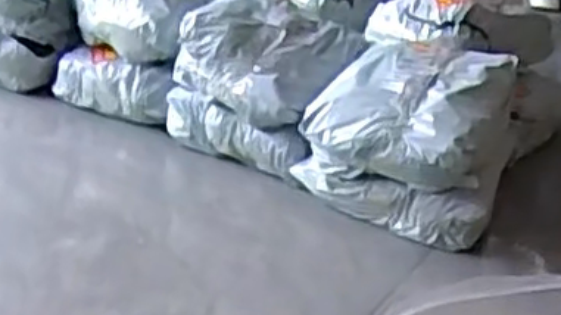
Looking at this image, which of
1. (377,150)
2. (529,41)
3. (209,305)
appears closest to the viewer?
(209,305)

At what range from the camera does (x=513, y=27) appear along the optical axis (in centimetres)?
187.0

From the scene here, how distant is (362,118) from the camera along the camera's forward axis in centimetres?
158.0

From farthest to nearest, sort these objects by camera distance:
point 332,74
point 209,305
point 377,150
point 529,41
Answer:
point 529,41, point 332,74, point 377,150, point 209,305

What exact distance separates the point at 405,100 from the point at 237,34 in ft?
1.073

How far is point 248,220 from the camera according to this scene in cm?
166.0

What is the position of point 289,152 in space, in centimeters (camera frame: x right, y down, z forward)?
(1.6, -0.9, 169.4)

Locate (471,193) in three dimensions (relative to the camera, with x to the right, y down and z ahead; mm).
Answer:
(322, 61, 1594)

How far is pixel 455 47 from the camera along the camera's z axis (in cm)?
177.4

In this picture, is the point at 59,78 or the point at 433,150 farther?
the point at 59,78

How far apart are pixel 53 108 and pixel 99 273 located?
1.864 ft

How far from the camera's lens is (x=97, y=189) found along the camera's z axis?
1712 millimetres

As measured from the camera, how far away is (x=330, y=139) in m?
1.591

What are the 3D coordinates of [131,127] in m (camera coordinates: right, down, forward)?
(-0.294, -0.060, 1.868)

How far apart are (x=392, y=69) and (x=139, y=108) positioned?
50.9cm

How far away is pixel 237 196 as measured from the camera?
1.717m

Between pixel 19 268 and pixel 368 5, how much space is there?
37.61 inches

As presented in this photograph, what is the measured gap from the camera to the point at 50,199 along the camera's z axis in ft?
5.072

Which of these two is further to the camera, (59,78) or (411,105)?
(59,78)

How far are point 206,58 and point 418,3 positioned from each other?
0.460m

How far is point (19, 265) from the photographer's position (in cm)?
139.6

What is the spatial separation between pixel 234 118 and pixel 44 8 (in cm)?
45.4

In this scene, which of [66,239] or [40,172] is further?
[40,172]
